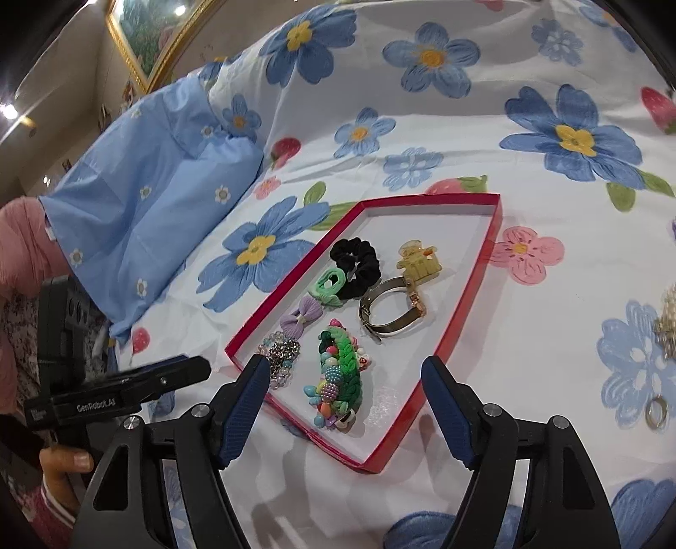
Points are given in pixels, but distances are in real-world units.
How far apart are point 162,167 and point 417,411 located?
917 millimetres

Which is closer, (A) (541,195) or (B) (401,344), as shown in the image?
(B) (401,344)

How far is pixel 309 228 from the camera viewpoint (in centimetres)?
40.8

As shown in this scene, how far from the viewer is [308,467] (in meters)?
0.131

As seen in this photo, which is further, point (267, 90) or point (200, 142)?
point (200, 142)

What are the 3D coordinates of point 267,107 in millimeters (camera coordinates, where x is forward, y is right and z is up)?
(548, -203, 487)

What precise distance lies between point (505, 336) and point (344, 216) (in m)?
0.305

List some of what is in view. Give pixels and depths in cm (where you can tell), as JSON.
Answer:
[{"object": "tray floor", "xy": [422, 237]}, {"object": "blue pillow", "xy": [161, 203], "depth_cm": 57.1}, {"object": "ring", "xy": [657, 412]}]

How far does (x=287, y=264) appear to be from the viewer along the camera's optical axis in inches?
14.63

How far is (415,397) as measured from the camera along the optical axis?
144 millimetres

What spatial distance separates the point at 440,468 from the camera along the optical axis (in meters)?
0.123

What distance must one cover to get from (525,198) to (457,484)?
0.987 feet

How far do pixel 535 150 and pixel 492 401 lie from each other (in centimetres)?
37.7

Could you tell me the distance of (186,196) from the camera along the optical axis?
566mm

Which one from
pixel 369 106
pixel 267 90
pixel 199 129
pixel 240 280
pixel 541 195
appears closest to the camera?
pixel 541 195

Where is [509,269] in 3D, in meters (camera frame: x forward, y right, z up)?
(0.203, 0.152, 0.019)

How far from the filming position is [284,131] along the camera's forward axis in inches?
23.10

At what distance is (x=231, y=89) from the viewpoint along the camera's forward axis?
544 mm
